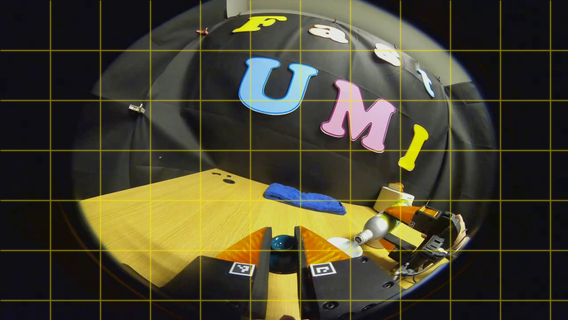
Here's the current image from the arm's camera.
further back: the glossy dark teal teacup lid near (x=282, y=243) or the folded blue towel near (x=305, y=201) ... The folded blue towel.
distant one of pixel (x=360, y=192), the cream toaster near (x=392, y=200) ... Pixel (x=360, y=192).
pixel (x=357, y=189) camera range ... 72 cm.
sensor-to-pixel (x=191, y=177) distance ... 47 cm.
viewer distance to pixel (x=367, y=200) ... 74 cm.
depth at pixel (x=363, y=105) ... 60 cm.
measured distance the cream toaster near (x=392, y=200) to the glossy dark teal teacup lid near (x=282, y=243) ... 77 cm.
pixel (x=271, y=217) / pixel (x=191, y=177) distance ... 36 cm.
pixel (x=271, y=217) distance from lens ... 39 cm.
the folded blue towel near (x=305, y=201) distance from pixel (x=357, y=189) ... 35 cm.
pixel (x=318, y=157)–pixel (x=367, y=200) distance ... 45 cm.
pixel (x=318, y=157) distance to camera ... 68 cm.
